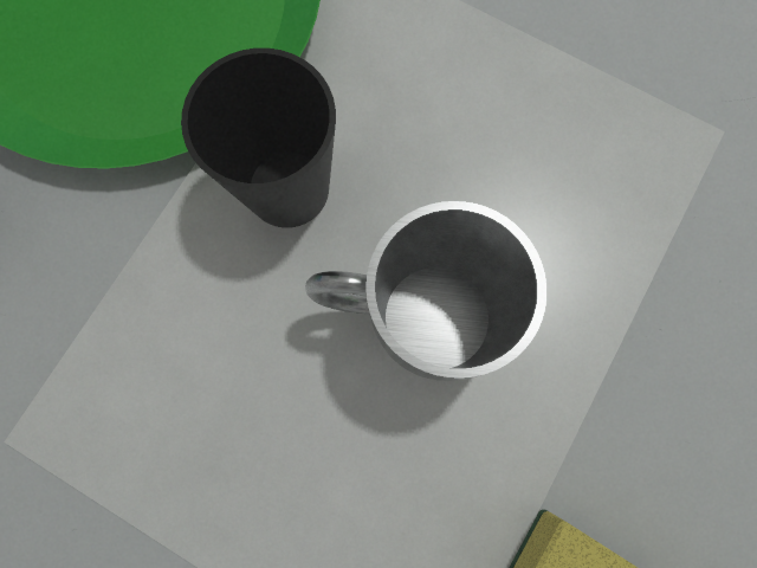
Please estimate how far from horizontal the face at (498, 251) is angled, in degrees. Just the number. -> 88
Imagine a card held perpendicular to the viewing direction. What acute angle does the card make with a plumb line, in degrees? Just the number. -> 78
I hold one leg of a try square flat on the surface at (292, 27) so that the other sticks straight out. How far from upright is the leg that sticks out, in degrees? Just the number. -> 33
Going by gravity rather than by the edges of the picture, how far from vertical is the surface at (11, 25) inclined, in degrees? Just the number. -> 90
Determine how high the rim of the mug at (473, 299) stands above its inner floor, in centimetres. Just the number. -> 8.6
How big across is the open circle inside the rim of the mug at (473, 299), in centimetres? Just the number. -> 7.0
